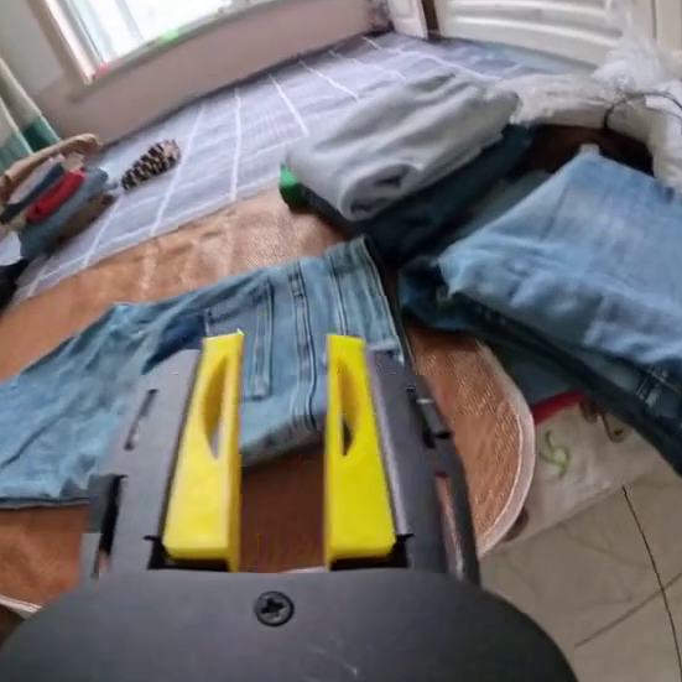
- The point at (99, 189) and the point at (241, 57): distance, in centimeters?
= 192.3
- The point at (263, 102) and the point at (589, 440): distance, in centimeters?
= 215.0
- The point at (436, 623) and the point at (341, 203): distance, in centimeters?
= 56.6
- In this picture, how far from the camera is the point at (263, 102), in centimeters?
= 172.3
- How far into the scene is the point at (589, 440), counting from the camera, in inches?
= 14.9
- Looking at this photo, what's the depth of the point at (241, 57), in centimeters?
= 221.6
